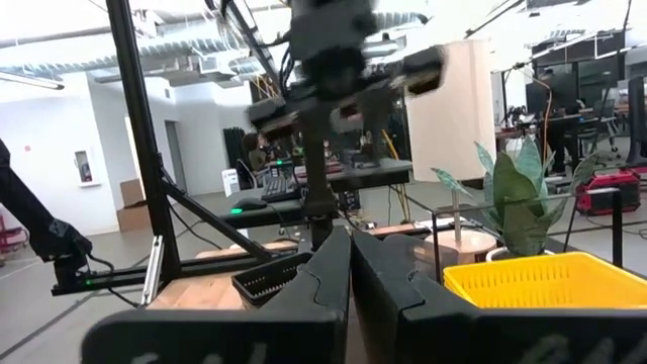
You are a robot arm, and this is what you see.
In the left-right direction, how far is the yellow basket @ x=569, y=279 from the fingers? 262 mm to the right
Say whether I should move up or down, in my camera's view, to point at the yellow basket. Down
Along the approach direction, how far must the gripper still advance to reach the yellow basket? Approximately 201 mm
